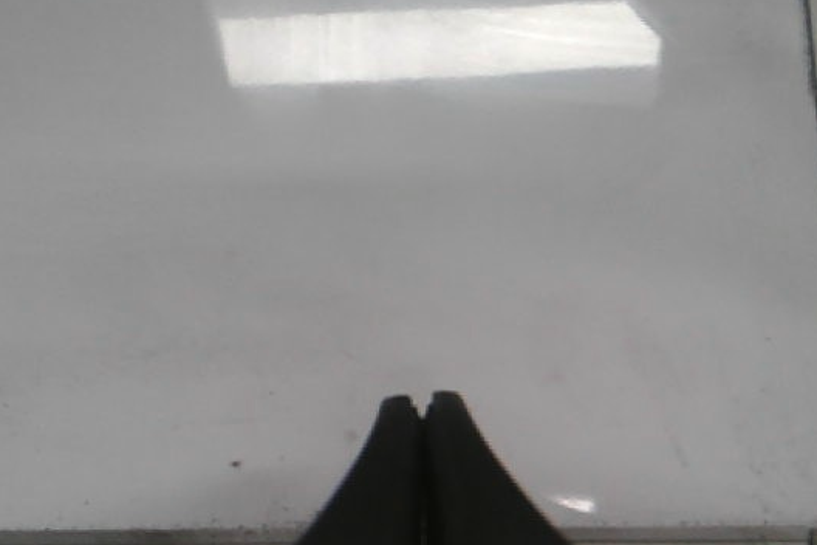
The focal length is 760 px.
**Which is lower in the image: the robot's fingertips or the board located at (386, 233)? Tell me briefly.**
The robot's fingertips are lower in the image.

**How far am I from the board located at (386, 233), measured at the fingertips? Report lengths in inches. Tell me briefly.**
2 inches from the fingertips.

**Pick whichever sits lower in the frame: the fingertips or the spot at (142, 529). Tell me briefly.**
In the frame, the spot at (142, 529) appears lower than the fingertips.

